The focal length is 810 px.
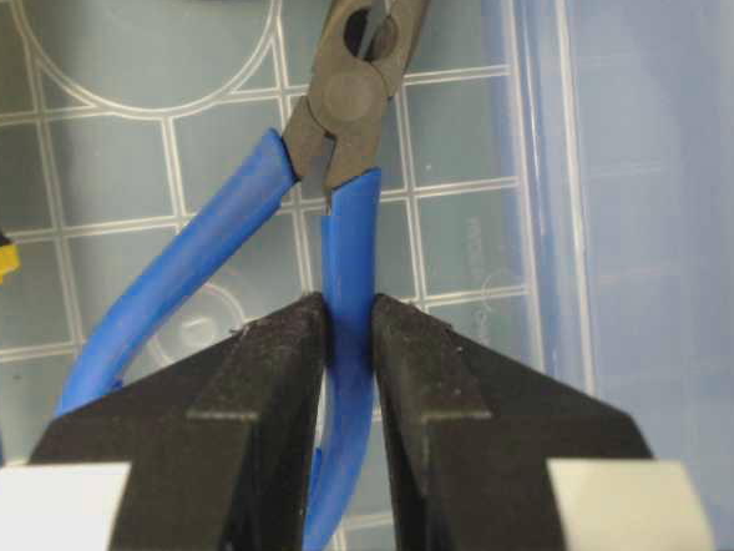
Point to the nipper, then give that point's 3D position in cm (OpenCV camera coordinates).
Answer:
[349,114], at (-0.3, -2.9, 14.7)

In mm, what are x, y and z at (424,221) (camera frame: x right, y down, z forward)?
(13, -12, 179)

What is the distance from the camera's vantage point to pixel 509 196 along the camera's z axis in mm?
180

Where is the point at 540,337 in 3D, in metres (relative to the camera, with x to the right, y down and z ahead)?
(0.039, 0.014, 0.185)

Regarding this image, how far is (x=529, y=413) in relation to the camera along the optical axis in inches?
3.61

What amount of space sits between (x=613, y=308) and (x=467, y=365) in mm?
83

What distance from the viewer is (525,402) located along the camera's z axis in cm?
9.5

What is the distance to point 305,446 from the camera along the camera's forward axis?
12.6 cm

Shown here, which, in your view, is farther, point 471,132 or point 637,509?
point 471,132

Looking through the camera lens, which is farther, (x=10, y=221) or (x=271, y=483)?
(x=10, y=221)

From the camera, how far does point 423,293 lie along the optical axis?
181 mm

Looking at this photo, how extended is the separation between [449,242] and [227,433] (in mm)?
106

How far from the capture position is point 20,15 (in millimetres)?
162

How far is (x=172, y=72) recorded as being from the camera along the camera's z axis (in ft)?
0.549

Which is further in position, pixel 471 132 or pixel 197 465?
pixel 471 132

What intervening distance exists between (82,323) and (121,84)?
5.1 centimetres

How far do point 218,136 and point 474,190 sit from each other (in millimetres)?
56

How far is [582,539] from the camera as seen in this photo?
0.254 feet
